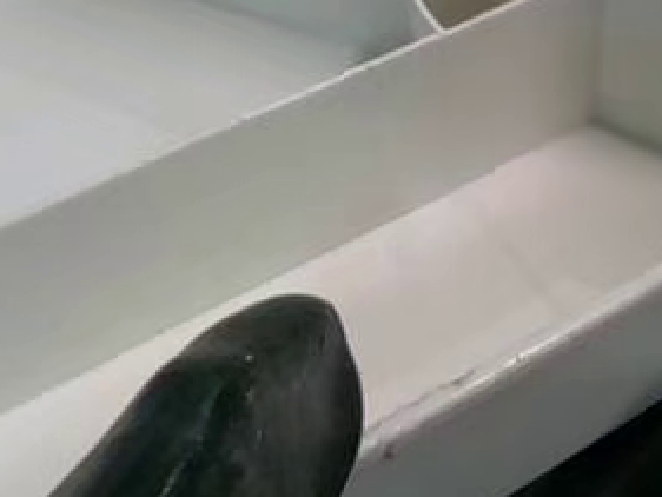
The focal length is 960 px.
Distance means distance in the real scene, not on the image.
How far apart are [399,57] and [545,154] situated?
0.123 feet

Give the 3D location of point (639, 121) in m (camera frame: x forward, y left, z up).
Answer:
(0.163, -0.055, 0.023)

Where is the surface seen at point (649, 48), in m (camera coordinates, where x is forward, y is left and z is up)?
(0.156, -0.054, 0.034)

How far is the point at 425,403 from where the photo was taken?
103mm

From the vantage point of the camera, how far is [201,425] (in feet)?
0.238

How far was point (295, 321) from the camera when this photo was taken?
0.093 meters

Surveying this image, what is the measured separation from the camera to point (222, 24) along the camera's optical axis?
20.3 cm

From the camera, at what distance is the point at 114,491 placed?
6.7cm

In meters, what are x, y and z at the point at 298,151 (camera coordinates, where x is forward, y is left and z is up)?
(0.146, 0.005, 0.014)

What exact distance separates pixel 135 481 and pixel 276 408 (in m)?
0.016

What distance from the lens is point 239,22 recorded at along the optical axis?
202 mm

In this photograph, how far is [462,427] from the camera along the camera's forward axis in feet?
0.355

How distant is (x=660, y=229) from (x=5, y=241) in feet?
0.317

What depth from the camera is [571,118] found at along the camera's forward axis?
0.547ft

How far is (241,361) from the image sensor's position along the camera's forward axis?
0.081m

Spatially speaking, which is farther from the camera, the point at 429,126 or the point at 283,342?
the point at 429,126

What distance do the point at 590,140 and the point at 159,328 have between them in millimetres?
80

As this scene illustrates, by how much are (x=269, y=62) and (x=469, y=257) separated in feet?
0.208
